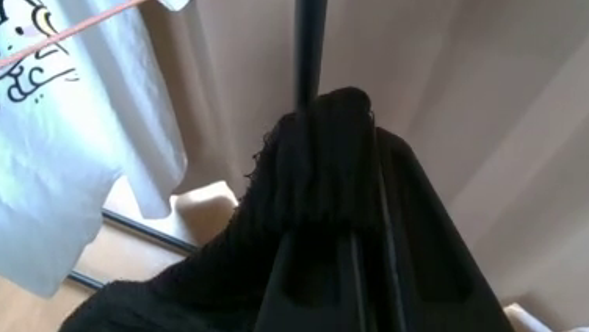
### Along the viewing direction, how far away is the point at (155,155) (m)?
0.806 meters

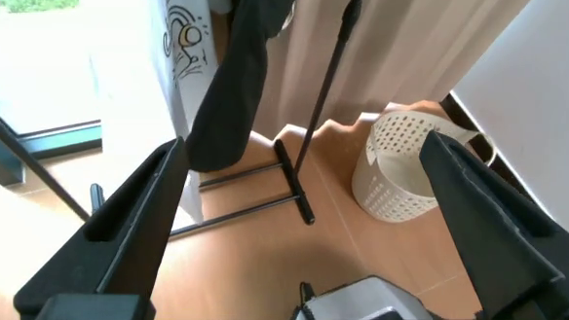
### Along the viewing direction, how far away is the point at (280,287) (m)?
1.141 meters

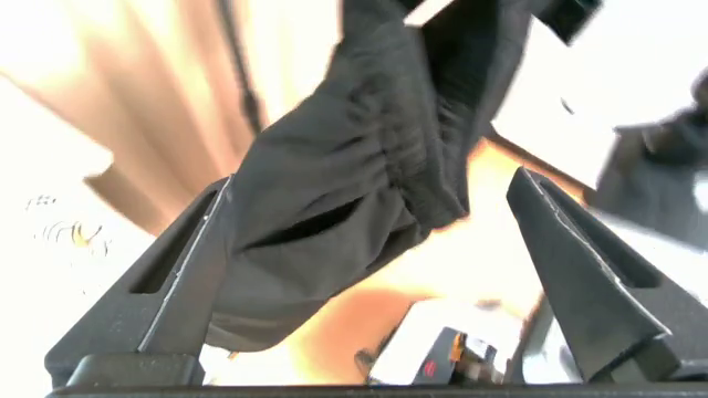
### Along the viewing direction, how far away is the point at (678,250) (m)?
0.468 meters

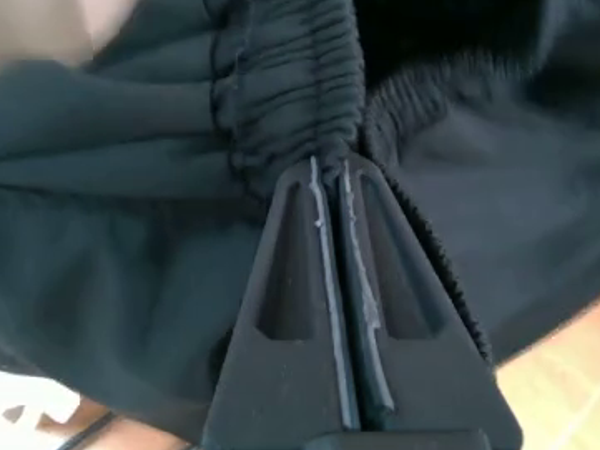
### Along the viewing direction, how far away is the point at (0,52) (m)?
0.597 meters

